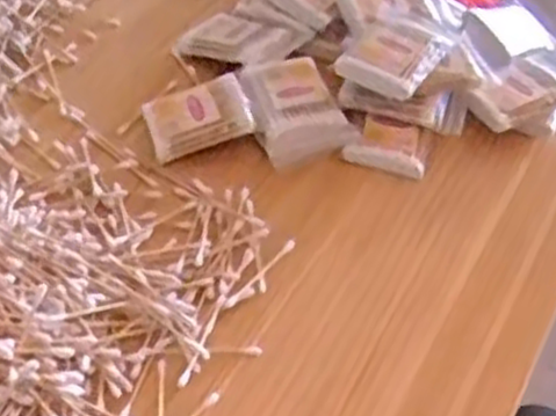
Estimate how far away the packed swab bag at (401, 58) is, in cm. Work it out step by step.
Opposite edges: (425, 19), (367, 89)
Real size ~ 7.1 cm
Apparent size = sqrt((425 - 367)**2 + (89 - 19)**2) = 91 px
Focal length ~ 860 px
Distance = focal length * real size / apparent size = 860 * 7.1 / 91 = 67.1 cm
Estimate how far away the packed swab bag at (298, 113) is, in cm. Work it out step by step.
Opposite edges: (275, 61), (310, 158)
Real size ~ 7.8 cm
Apparent size = sqrt((310 - 275)**2 + (158 - 61)**2) = 103 px
Distance = focal length * real size / apparent size = 860 * 7.8 / 103 = 65.1 cm
